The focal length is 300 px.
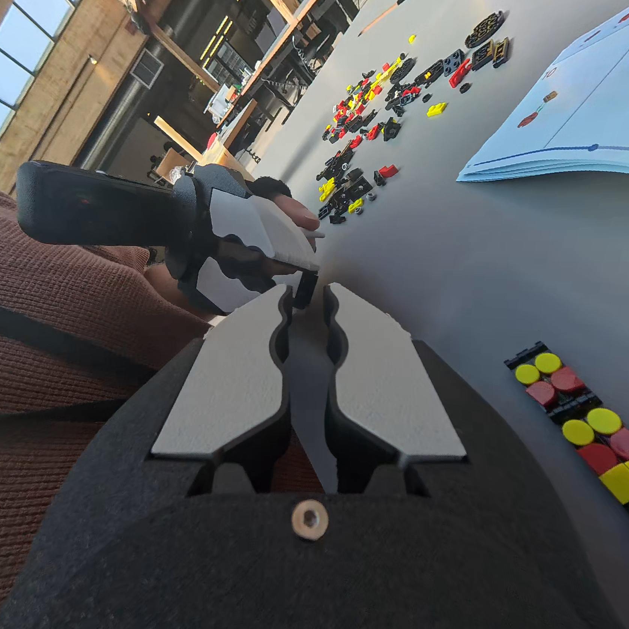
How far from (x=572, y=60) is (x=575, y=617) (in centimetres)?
25.4

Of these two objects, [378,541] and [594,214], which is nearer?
[378,541]

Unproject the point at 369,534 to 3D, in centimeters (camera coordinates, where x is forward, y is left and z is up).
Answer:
(4.8, -0.9, -3.5)

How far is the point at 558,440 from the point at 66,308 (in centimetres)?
27.8

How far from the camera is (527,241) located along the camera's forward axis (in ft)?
0.510

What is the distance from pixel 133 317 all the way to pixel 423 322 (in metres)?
0.225

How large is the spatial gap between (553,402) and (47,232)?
25.9cm

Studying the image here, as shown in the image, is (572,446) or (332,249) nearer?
(572,446)

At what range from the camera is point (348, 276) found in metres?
0.256

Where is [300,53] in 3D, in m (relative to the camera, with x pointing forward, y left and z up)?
(3.179, 0.157, 2.789)

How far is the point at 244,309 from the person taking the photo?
0.107 metres

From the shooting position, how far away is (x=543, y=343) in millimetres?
123

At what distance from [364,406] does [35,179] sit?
20.2cm

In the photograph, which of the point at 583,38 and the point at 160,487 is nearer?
the point at 160,487

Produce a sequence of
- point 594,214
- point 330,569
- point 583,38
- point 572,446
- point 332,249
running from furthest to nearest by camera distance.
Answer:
point 332,249
point 583,38
point 594,214
point 572,446
point 330,569

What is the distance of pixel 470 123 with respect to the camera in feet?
0.764

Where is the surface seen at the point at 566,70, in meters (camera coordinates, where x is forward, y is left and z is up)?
(0.173, -0.144, 0.140)

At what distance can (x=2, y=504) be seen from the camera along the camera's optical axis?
0.135 m

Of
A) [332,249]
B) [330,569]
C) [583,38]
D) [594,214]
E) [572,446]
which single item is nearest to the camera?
[330,569]

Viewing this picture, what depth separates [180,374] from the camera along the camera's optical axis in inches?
3.17

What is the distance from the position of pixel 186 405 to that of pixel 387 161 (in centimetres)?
30.3

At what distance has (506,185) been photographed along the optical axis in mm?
181

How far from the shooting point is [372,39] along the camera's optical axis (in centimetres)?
54.7
